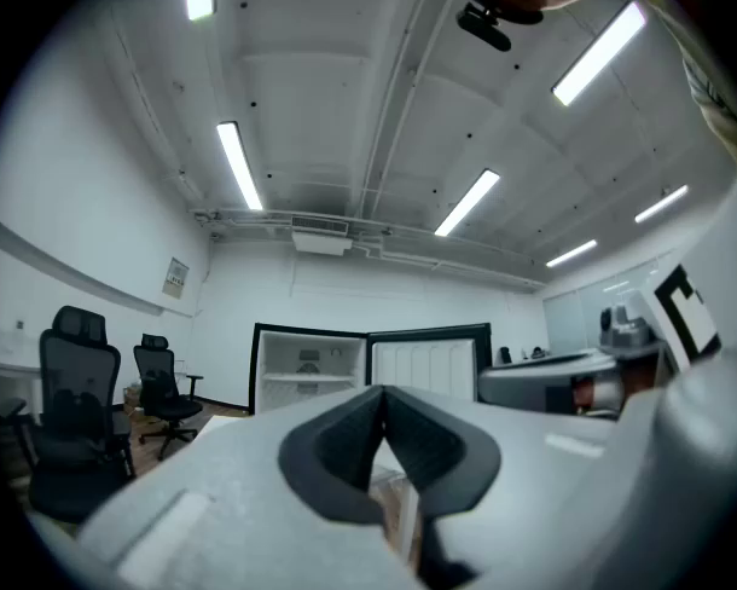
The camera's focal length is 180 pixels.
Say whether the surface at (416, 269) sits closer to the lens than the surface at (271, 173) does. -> no
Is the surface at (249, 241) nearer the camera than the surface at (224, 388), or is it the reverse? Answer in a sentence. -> The surface at (224, 388) is closest.
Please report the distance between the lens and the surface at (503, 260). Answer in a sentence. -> The surface at (503, 260) sits about 386 cm away.
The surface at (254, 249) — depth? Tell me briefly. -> Estimated at 330 cm.
